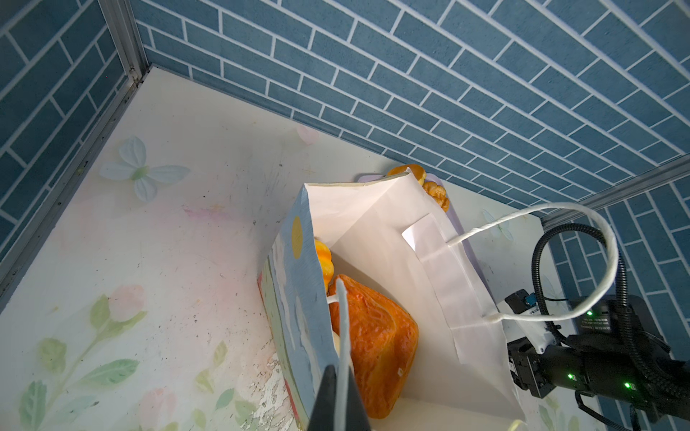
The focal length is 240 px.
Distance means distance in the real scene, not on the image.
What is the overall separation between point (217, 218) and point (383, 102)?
0.407 metres

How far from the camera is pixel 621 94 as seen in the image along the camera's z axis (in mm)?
474

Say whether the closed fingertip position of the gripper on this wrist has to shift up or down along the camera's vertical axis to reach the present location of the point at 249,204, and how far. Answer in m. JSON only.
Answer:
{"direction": "up", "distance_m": 0.102}

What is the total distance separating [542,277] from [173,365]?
895 millimetres

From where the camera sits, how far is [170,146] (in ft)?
1.405

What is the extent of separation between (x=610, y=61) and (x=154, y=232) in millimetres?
808

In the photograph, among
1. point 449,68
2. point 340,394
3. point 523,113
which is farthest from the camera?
point 523,113

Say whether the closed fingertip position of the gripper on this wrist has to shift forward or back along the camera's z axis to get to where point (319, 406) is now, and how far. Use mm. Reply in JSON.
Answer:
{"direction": "back", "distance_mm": 22}

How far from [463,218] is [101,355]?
29.97 inches

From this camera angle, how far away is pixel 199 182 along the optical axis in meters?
0.422

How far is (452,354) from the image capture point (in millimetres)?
225

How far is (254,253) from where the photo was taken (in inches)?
16.24

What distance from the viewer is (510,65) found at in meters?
0.445

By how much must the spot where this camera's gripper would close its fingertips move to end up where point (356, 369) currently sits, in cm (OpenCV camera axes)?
(2.0, 7.2, 14.3)

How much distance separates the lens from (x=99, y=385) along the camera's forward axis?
285 millimetres

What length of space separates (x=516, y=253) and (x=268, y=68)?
0.783 metres

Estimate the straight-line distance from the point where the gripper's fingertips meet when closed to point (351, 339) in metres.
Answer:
0.156

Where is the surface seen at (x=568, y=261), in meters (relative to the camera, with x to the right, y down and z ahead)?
(0.741, 0.080, 0.773)

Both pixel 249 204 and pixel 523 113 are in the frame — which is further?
pixel 523 113

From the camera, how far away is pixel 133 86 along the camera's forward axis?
0.466 metres

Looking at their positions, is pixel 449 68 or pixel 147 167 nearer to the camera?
pixel 147 167

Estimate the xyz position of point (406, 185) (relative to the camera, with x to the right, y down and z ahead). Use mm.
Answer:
(63, -41, 220)

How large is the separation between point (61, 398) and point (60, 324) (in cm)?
7.8

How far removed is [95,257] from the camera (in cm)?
33.0

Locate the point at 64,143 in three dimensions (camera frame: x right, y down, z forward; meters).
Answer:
(-0.438, -0.138, 0.391)

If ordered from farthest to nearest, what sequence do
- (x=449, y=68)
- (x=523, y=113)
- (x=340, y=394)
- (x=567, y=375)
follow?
(x=523, y=113), (x=449, y=68), (x=567, y=375), (x=340, y=394)
